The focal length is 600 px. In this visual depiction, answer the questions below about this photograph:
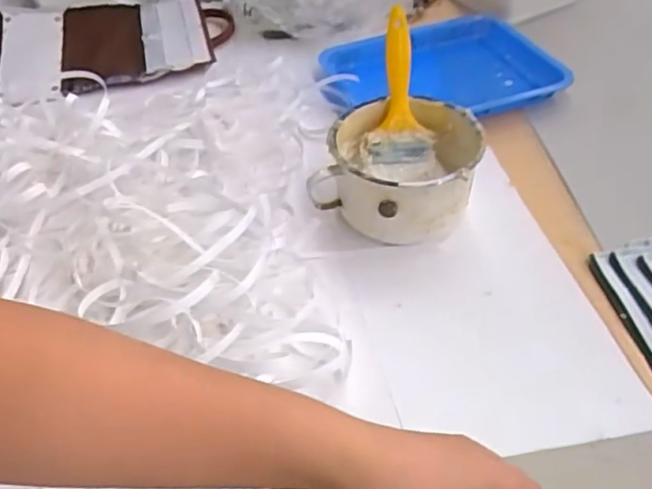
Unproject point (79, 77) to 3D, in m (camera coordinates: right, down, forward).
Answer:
(-0.329, -0.222, 0.798)

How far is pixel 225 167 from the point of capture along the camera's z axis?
671 millimetres

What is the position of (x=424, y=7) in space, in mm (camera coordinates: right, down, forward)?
(153, -368, 954)

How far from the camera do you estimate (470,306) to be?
56.4 centimetres

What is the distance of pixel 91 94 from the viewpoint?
2.749 ft

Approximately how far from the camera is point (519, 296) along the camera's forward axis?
55.8 centimetres

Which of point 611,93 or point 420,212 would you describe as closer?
point 420,212

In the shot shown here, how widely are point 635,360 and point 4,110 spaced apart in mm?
725

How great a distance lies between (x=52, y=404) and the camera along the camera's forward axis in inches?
9.86

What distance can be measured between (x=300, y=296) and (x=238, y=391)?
0.26 m

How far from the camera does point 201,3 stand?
104.1 cm

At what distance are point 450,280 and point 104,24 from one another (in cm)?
78.6

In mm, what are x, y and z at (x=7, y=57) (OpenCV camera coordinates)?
(-538, -316, 1007)

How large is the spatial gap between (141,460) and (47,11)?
0.99m

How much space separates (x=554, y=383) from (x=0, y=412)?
1.399 ft

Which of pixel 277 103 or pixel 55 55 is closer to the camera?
pixel 277 103

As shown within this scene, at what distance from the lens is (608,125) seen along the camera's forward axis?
0.96 m

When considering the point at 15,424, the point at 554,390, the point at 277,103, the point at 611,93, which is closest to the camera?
the point at 15,424

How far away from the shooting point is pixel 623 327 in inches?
20.71

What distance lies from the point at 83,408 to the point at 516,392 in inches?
14.92

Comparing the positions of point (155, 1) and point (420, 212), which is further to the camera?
point (155, 1)

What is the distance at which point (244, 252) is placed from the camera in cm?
55.4

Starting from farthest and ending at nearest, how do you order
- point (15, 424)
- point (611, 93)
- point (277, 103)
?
point (611, 93), point (277, 103), point (15, 424)
